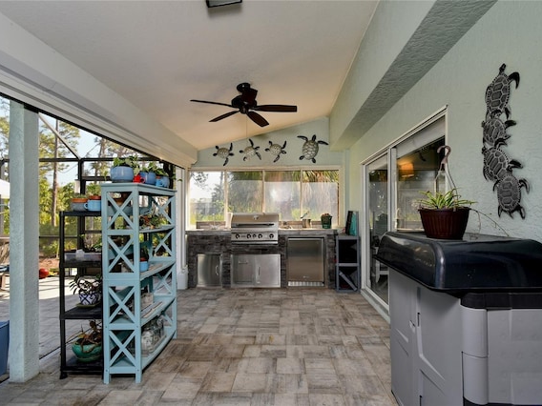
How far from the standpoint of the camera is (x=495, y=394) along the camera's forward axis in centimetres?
107

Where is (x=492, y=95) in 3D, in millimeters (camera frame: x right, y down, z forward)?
(1133, -549, 1541)

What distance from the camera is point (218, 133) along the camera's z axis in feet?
15.9

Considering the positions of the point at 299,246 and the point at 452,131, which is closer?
the point at 452,131

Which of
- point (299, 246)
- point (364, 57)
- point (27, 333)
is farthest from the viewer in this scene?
point (299, 246)

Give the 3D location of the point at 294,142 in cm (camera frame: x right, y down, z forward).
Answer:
(43, -111, 548)

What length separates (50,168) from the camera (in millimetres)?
5929

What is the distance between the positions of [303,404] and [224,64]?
2771 mm

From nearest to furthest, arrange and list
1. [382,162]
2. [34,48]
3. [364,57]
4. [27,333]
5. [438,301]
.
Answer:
[438,301]
[34,48]
[27,333]
[364,57]
[382,162]

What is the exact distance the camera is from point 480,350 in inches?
42.6

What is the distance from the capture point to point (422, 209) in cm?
150

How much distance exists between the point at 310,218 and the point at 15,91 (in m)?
4.38

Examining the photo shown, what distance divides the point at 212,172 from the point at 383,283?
3.45 metres

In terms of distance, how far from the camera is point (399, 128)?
293cm

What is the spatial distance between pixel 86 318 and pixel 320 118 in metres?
4.57

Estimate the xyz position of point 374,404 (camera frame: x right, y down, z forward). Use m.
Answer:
(0.67, 1.30, 1.94)

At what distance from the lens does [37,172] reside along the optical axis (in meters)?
2.32

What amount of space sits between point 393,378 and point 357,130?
9.54ft

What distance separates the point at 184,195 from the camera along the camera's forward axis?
5.24 m

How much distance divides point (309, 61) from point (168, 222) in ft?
7.12

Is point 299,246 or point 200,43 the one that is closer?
point 200,43

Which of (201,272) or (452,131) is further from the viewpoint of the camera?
(201,272)

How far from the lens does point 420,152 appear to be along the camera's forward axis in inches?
107
